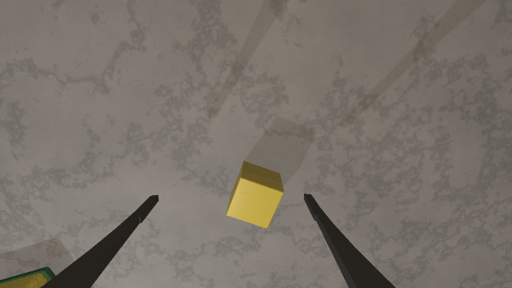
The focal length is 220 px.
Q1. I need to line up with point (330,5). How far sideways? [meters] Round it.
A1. right by 0.06 meters

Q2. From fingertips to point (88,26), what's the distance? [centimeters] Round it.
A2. about 15 centimeters

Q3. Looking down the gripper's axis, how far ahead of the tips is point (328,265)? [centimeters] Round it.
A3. about 3 centimeters

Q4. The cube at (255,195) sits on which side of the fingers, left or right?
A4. right

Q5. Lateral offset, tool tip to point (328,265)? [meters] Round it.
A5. right by 0.08 meters

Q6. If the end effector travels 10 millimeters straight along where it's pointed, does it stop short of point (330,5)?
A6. yes

